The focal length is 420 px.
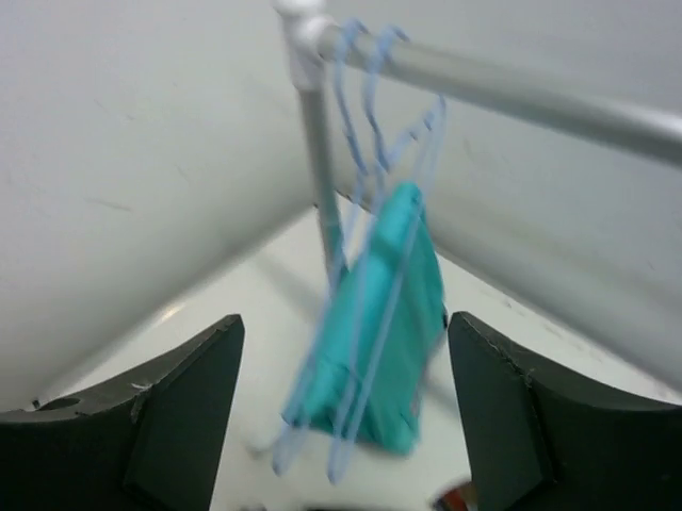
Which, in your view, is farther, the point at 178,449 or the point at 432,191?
the point at 432,191

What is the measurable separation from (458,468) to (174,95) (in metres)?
0.685

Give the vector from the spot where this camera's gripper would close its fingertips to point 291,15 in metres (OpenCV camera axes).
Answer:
(-0.030, -0.167, 0.097)

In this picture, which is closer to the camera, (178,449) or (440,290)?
(178,449)

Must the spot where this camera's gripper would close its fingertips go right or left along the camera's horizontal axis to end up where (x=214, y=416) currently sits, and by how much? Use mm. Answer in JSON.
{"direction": "left", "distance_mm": 35}

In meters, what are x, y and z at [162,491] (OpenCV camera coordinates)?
(-0.037, 0.047, 0.084)

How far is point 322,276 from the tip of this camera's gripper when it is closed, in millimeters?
605

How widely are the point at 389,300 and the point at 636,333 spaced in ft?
1.443

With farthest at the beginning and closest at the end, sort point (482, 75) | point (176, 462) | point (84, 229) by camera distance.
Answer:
point (84, 229)
point (482, 75)
point (176, 462)

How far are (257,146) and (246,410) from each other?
496 mm

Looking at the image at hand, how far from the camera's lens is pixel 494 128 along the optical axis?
0.589 metres

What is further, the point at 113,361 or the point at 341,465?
the point at 113,361

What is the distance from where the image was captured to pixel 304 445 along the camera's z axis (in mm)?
566

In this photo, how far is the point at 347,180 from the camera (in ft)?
3.003

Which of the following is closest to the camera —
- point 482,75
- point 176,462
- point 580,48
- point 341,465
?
point 176,462

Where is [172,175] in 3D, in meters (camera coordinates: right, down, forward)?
(-0.305, -0.146, 0.730)

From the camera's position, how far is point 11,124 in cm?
53.5

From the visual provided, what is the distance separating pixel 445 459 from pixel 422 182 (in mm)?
454

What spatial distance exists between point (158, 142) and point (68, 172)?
0.458ft

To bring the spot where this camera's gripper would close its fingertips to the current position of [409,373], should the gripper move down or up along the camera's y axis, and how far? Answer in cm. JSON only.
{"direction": "down", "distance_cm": 10.9}

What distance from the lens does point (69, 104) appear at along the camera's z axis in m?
0.569

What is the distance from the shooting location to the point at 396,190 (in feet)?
1.480

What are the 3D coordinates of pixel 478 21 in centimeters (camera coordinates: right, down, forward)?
(16.3, -29.0, 50.9)

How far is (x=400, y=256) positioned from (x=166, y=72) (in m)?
0.485

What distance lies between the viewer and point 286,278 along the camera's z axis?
756 millimetres

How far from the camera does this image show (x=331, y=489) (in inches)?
20.72

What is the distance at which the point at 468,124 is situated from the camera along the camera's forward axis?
61.6 cm
